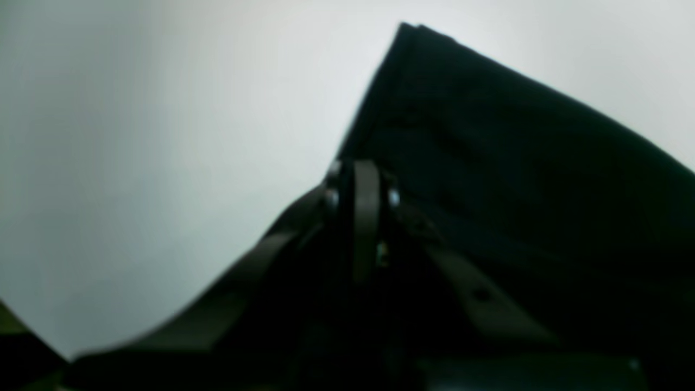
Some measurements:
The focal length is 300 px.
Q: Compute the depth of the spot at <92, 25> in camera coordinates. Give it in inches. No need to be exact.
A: It's roughly 6 in from the lens.
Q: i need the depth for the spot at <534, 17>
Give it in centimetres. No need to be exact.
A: I'd say 15 cm.
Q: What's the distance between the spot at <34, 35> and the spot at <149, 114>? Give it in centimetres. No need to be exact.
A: They're about 8 cm apart.
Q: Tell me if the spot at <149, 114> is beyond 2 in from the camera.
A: Yes
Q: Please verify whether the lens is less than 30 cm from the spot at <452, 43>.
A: Yes
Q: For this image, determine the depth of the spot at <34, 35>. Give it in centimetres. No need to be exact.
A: Roughly 15 cm from the viewpoint.
